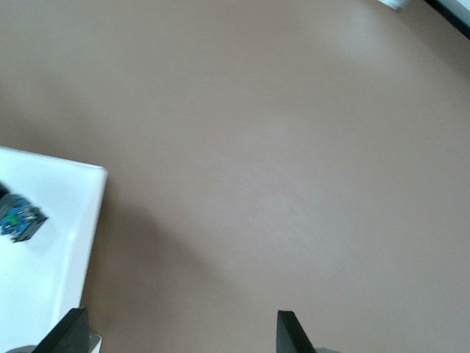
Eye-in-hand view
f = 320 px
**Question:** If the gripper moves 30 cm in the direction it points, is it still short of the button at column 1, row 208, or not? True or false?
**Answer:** False

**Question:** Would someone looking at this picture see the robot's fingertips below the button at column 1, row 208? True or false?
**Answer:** True.

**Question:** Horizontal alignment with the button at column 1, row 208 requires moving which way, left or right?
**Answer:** Easy: left.

